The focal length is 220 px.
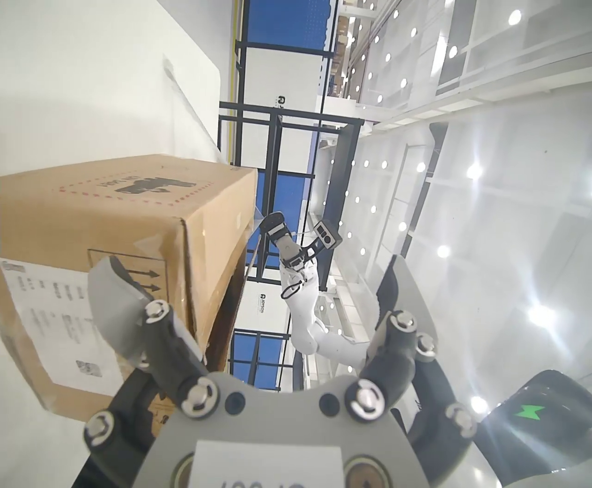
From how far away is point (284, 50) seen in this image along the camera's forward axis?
92.93 inches

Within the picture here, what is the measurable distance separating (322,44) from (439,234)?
458.0 centimetres

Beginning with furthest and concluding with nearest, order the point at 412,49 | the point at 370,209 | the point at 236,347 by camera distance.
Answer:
1. the point at 370,209
2. the point at 412,49
3. the point at 236,347

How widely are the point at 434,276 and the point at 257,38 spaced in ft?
18.093

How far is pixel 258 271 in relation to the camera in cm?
115.6

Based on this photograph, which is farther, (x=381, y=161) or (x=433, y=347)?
(x=381, y=161)

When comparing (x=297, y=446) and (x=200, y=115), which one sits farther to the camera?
(x=200, y=115)

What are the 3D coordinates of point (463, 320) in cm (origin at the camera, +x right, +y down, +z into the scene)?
(364.4, 147.0, 428.9)

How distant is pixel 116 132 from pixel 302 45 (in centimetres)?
297.3

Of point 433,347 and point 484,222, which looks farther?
point 484,222

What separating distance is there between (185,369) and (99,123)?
296 mm

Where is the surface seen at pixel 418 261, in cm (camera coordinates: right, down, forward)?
(339.4, 34.3, 545.1)

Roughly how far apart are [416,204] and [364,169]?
92.64 inches

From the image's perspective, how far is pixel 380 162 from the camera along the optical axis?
673.5 cm

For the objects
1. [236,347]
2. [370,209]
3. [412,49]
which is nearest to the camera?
[236,347]

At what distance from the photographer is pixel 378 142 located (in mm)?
6809

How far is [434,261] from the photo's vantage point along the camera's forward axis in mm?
5058

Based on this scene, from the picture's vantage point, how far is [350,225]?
25.198 feet

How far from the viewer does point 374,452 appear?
0.049 metres

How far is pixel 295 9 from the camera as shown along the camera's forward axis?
7.228ft

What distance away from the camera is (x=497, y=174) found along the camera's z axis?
12.622 feet

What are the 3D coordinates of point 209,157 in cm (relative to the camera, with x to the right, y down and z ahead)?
(-20.6, -25.2, 61.3)

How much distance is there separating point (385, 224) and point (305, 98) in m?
4.974
